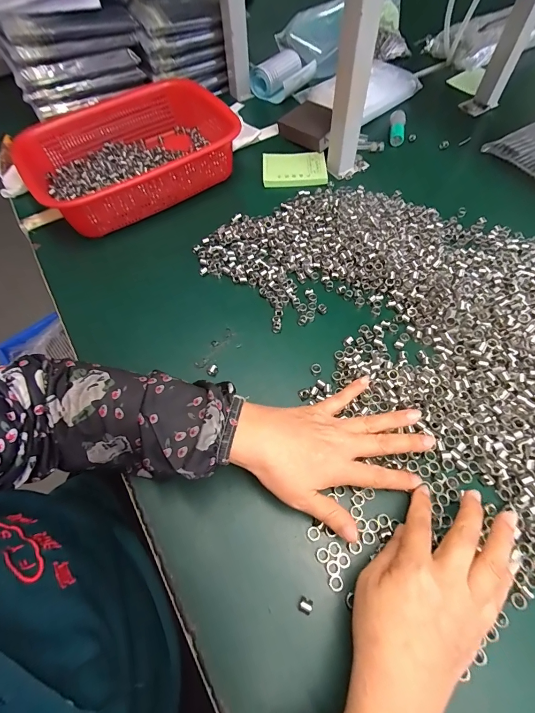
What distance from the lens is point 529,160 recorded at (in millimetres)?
518

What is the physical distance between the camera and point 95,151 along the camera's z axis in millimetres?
541

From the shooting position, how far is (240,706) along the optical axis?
24.8 centimetres

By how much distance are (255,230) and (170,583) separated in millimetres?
396

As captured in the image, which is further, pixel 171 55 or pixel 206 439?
pixel 171 55

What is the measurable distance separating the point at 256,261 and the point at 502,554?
0.369 m

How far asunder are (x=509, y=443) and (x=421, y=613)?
18.1 centimetres

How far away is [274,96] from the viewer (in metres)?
0.668

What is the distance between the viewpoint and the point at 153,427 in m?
0.261

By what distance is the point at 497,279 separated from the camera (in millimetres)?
421

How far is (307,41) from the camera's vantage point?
2.219 ft

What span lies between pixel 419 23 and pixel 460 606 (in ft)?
6.001

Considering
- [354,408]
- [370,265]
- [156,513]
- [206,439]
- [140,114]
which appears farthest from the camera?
[140,114]

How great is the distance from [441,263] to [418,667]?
1.253 ft

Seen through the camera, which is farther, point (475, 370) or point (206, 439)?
point (475, 370)

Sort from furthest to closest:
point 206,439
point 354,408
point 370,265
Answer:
point 370,265 > point 354,408 > point 206,439

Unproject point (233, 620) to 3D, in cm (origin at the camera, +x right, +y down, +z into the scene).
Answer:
(-2.6, 19.9, 27.1)

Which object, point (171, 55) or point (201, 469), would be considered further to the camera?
point (171, 55)

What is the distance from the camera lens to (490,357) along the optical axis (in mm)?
350

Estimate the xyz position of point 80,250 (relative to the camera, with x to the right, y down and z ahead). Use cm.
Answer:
(-27.1, -15.4, 50.5)

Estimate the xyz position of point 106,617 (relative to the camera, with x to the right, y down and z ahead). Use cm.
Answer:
(-11.6, 18.7, 25.7)

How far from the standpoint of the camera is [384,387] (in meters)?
0.351

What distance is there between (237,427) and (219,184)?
0.413 m
